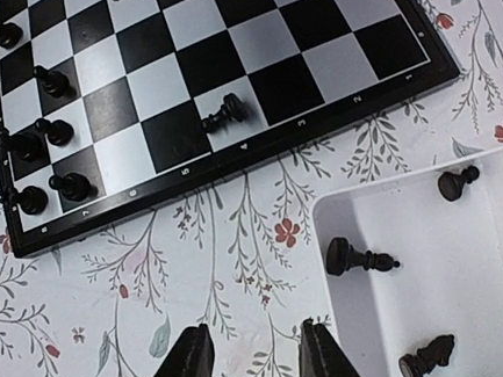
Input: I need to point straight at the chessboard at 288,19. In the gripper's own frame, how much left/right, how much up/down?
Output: 2.2 cm right, 5.7 cm up.
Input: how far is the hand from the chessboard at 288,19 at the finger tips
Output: ~17.2 cm.
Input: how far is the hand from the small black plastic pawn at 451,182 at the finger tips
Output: ~13.9 cm.
